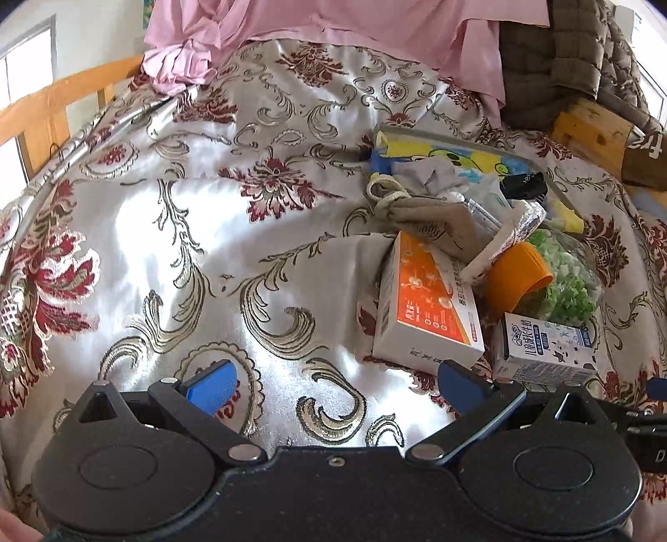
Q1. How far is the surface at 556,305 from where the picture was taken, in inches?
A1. 10.8 inches

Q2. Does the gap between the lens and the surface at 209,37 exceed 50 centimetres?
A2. Yes

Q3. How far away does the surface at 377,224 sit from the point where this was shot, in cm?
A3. 38.8 centimetres

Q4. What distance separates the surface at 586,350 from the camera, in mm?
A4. 235 millimetres

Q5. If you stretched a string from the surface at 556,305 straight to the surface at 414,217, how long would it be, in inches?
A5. 7.2 inches

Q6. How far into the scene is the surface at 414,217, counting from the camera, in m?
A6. 0.303 metres

